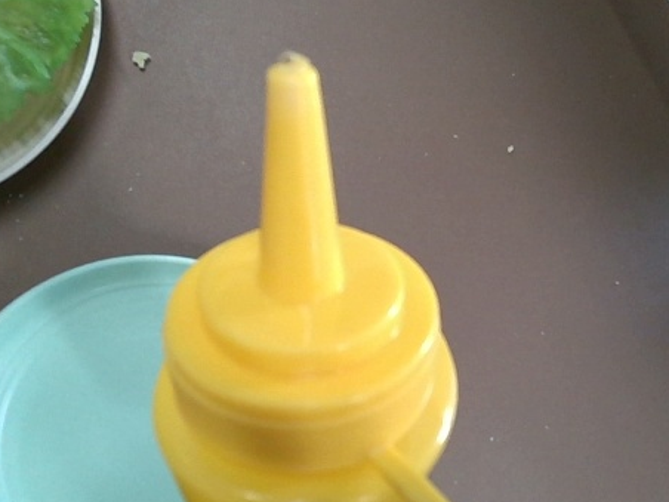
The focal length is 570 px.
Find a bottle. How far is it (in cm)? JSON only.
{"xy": [304, 409], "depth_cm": 10.3}
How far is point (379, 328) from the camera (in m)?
0.112
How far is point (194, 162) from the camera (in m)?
0.310
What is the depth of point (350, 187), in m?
0.330
